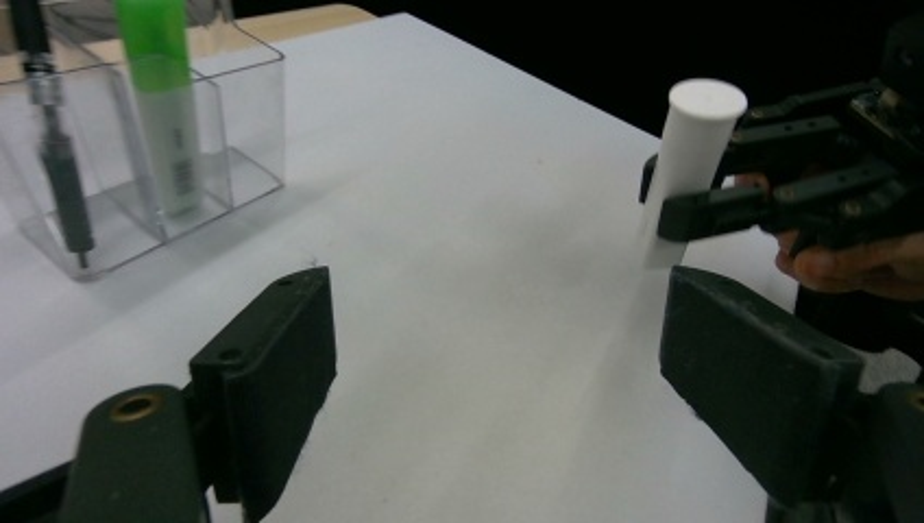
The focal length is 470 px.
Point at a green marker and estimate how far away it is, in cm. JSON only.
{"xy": [164, 99], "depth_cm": 20.6}
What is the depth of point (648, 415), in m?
0.249
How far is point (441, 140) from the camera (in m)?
0.396
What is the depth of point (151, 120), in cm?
20.7
